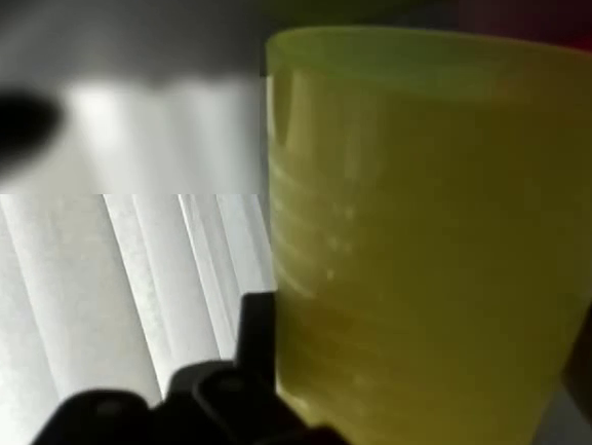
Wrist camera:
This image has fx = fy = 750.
the yellow cup near (x=443, y=225) depth from viewpoint (cm): 11.6
point (x=459, y=216) / the yellow cup near (x=443, y=225) distance (cm): 0.3
point (x=386, y=317) distance from viewpoint (cm): 12.7
point (x=433, y=102) to point (x=57, y=32) dist (cm): 6.6
point (x=355, y=300) depth estimate (cm): 12.8
point (x=433, y=102) depth from viewpoint (cm): 10.6
point (x=57, y=32) depth (from camera) (cm): 12.9
